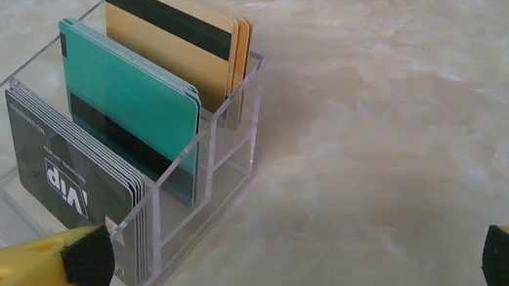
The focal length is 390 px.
The box at pixel (209, 155) appears at a camera distance of 15.8 centimeters.
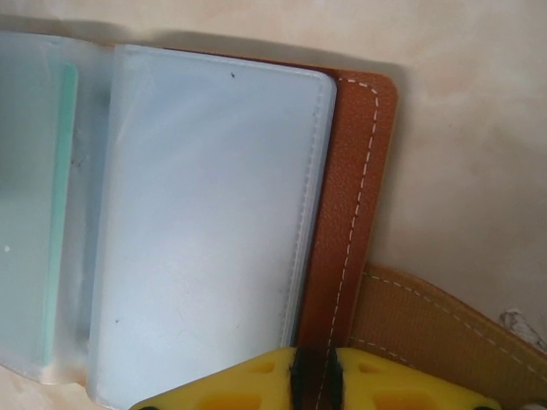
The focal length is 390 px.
The teal card appears at a camera distance of 10.3 centimeters.
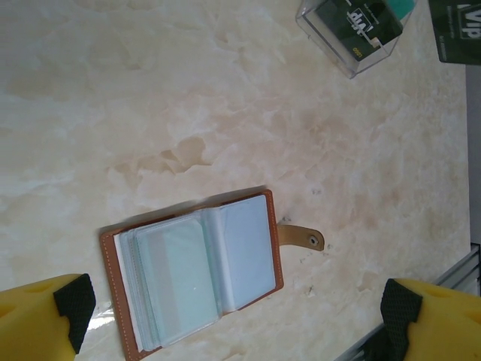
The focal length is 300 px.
The credit cards at pixel (176, 278) appears at a camera distance of 23.2 centimeters.
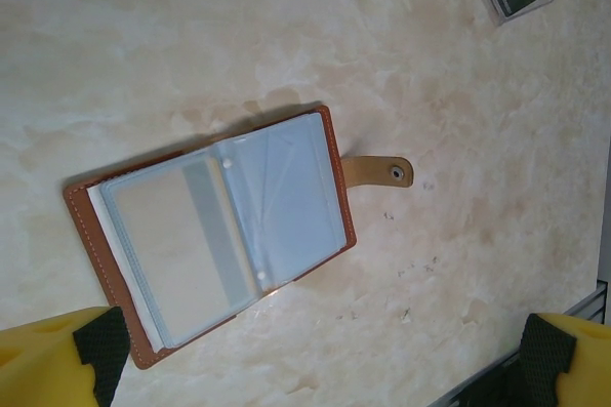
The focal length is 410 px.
The card holder at pixel (297, 190) appears at a camera distance of 25.1 centimeters.
